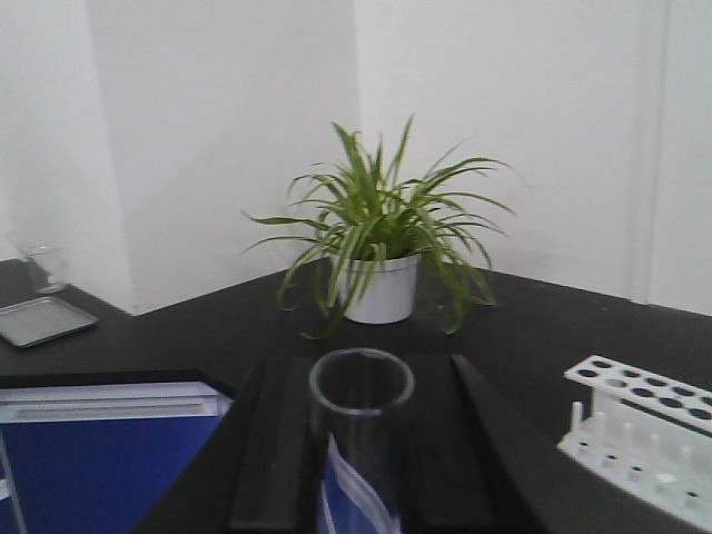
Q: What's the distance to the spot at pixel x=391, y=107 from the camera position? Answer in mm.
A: Approx. 1437 millimetres.
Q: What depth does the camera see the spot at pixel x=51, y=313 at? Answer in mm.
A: Approx. 1127 millimetres.
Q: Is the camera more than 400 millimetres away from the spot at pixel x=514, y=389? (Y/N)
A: Y.
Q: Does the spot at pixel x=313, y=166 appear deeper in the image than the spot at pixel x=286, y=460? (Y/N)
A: Y.
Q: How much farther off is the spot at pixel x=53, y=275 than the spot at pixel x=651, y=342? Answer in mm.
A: Approx. 354 millimetres.
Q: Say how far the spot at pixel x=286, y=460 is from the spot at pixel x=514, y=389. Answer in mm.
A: Approx. 769 millimetres.
